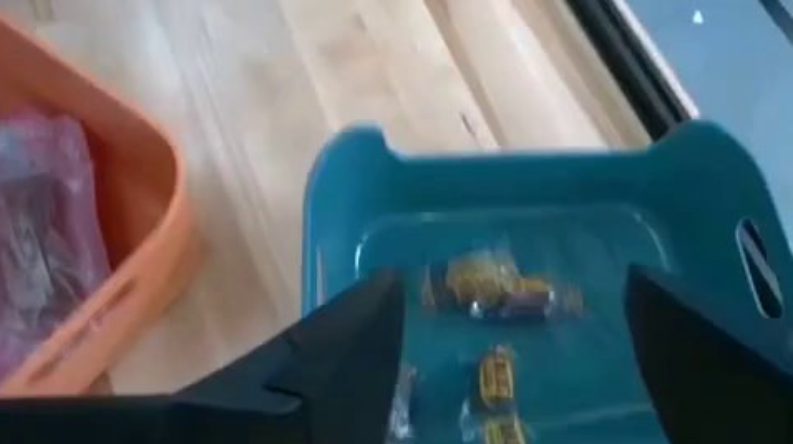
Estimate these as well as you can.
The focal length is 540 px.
Operator: A person stands in front of the camera, facing it. Which of their hands, left or right, is nearer to the pink packet at x=14, y=164?
Robot: Right.
Operator: Would you be wrong to say the teal bin at x=588, y=211 is in neither the centre nor the right of the picture?
Robot: Yes.
Operator: From which side should air be blown at the orange bin at x=14, y=73 to move it away from the photo's middle, left or right?
Robot: Right.
